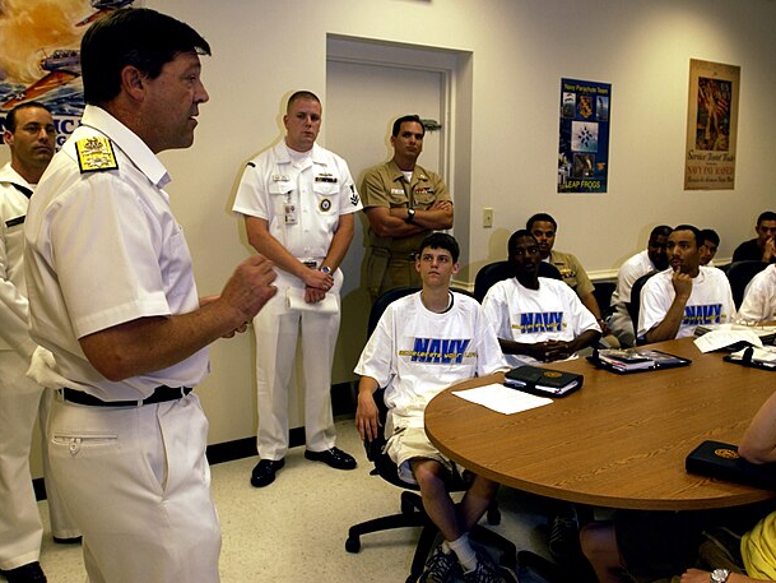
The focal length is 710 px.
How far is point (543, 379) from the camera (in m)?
2.40
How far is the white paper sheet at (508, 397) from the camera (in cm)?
229.7
